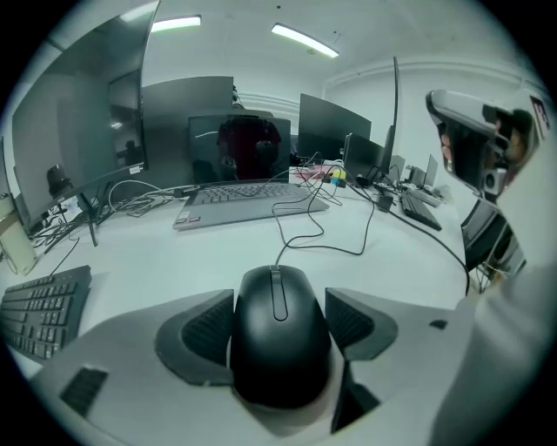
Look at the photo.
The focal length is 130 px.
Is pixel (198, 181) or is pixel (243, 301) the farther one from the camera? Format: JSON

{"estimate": "pixel (198, 181)"}

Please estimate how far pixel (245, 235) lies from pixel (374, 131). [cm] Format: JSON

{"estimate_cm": 288.3}

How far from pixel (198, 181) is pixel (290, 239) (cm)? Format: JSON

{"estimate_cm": 33.7}

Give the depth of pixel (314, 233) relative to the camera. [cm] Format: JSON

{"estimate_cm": 21.7}

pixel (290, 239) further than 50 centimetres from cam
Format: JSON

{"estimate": false}

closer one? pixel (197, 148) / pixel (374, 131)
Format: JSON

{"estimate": "pixel (197, 148)"}

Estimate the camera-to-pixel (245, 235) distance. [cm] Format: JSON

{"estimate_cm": 20.1}

